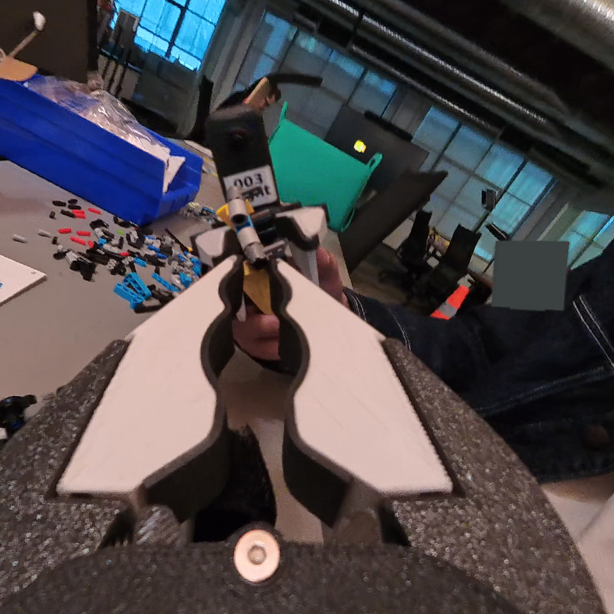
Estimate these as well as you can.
Q1. I'd like the distance from the camera to the point at 245,516. (Unit: mm)
A1. 228 mm

Q2. closer to camera: the point at 14,167 or the point at 176,185?
A2. the point at 14,167

Q3. Depth comparison between the point at 318,389 and the point at 137,200: which is farther?
A3. the point at 137,200

